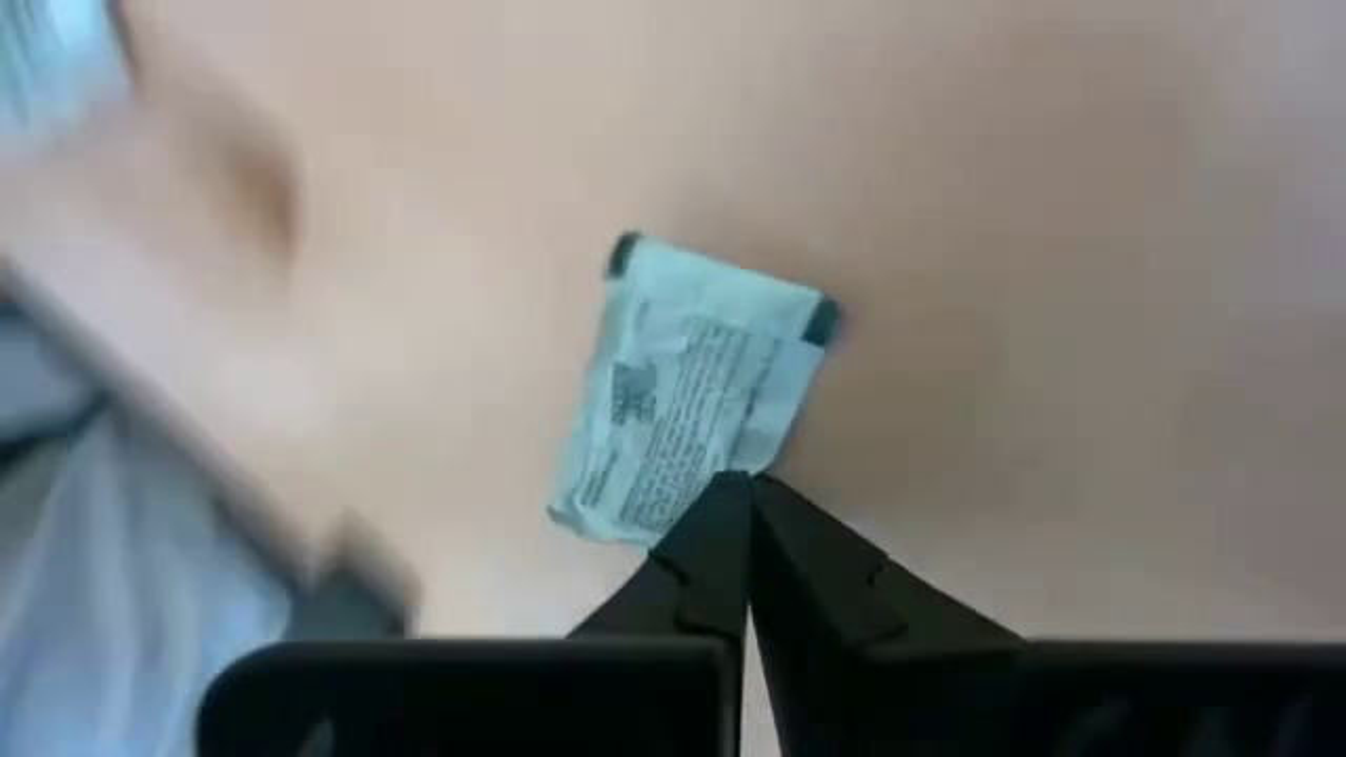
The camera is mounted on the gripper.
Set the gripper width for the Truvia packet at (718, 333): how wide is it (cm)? 3.5
